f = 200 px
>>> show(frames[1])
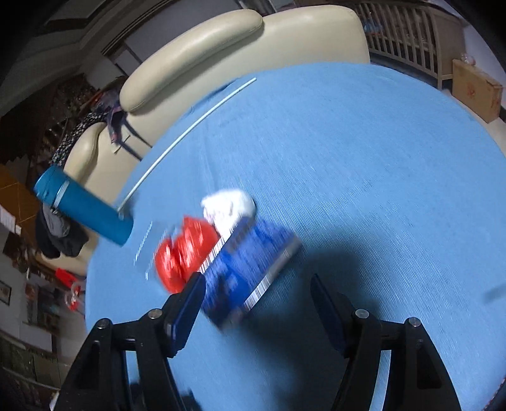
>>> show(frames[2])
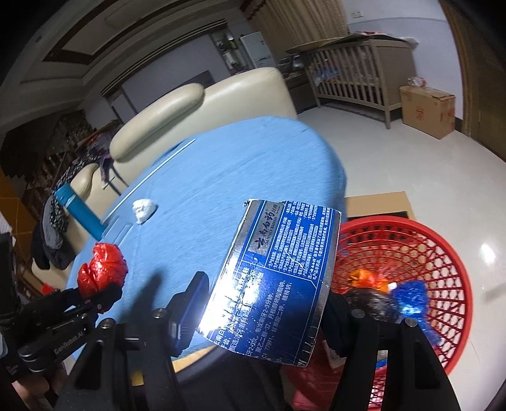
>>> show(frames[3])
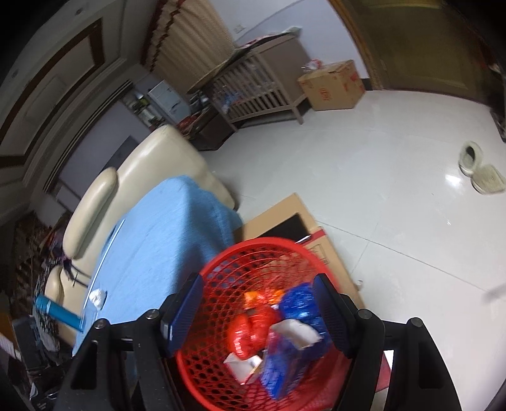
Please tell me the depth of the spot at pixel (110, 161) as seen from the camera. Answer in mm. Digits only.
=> 3399
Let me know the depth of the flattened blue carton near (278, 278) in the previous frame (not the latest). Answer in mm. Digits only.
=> 95
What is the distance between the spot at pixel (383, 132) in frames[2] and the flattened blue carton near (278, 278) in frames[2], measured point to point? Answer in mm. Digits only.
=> 1824
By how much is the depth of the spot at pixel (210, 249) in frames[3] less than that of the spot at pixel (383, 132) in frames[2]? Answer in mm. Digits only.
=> 965
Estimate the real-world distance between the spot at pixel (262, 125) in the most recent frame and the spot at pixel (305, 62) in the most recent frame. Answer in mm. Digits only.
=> 955
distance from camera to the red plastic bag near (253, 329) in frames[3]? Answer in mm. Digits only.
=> 211
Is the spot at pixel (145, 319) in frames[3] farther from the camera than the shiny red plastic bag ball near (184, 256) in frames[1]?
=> no
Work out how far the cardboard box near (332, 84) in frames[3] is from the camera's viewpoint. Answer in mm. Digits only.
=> 1242
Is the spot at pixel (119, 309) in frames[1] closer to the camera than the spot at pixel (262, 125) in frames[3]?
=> yes
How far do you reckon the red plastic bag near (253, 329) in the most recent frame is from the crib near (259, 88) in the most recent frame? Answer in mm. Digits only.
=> 1935
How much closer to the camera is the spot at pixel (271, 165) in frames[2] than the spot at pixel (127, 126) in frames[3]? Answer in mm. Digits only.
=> 3088
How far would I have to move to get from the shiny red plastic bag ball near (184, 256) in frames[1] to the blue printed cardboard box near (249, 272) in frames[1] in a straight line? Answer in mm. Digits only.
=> 67
